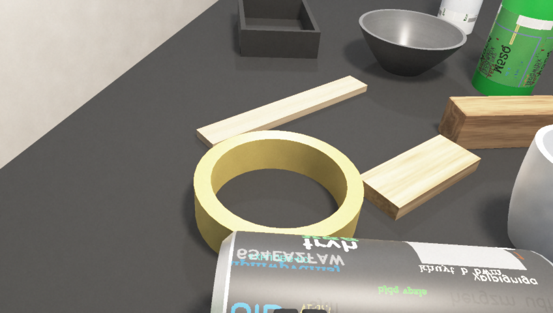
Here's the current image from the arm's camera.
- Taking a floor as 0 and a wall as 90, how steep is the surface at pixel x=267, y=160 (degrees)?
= 90
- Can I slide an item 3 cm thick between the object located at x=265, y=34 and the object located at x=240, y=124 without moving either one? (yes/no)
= Yes
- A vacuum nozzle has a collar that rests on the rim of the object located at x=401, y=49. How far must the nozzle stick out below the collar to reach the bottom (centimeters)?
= 3
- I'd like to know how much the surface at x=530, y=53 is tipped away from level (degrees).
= 90
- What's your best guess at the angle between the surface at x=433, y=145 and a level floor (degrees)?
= 0
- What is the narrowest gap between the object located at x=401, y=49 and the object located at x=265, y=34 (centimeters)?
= 4
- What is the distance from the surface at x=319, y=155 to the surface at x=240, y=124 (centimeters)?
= 7
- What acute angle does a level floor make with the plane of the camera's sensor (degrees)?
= 53
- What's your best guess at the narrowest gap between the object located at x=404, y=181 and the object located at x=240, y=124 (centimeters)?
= 8
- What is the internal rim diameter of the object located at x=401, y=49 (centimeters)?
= 9
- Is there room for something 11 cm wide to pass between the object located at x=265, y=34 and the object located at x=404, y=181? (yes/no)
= Yes
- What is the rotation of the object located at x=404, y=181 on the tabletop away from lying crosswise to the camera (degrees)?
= 38
